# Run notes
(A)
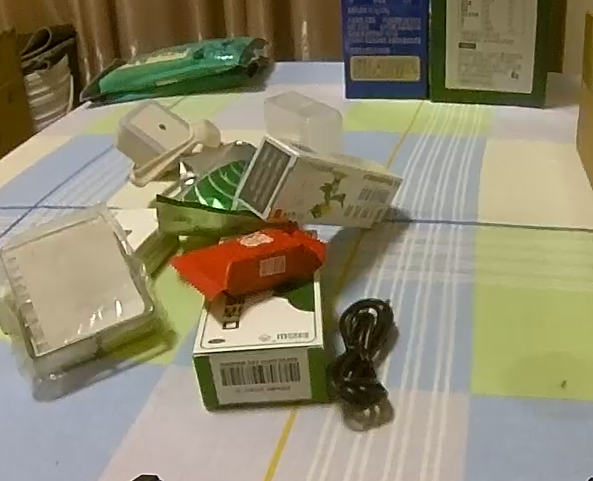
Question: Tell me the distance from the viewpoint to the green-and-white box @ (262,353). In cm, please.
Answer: 25.6 cm

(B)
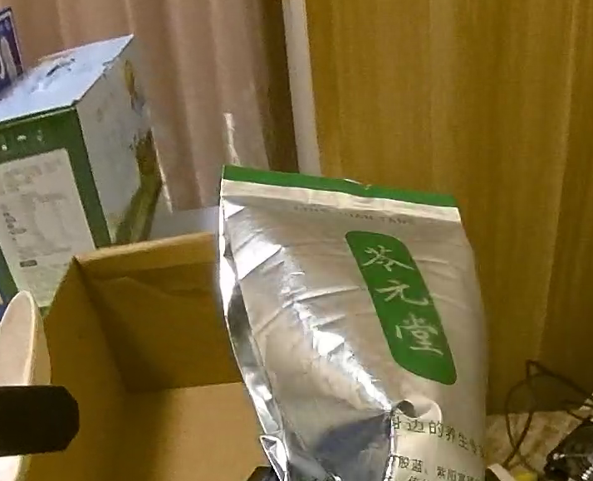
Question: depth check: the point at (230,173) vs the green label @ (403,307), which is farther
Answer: the point at (230,173)

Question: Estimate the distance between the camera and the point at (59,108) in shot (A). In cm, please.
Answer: 162.5 cm

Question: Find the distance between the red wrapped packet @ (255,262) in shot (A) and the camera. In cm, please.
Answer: 28.3 cm

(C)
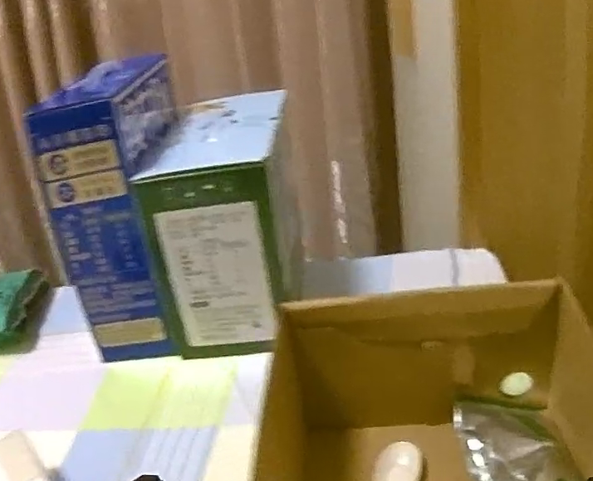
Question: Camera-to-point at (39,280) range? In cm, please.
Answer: 77.9 cm

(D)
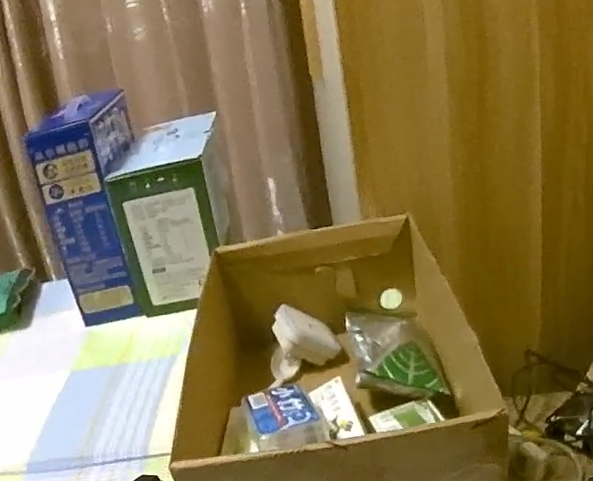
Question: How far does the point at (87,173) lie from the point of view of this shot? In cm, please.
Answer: 75.1 cm

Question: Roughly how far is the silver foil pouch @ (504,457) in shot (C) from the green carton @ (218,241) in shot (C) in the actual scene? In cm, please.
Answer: 31.4 cm

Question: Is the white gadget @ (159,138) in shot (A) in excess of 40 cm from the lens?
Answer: yes

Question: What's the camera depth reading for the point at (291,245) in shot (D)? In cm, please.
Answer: 65.7 cm

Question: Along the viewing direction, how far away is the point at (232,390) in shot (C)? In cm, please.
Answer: 57.8 cm

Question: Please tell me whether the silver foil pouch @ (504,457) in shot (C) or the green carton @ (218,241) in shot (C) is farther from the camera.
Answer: the green carton

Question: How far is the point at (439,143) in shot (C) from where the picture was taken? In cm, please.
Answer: 85.1 cm

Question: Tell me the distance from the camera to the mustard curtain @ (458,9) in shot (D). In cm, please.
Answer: 85.3 cm

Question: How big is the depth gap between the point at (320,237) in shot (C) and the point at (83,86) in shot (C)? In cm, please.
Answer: 105.0 cm

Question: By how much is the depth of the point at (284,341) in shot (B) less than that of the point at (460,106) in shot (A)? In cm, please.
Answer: 50.4 cm

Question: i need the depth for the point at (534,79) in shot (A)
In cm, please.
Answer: 61.1 cm

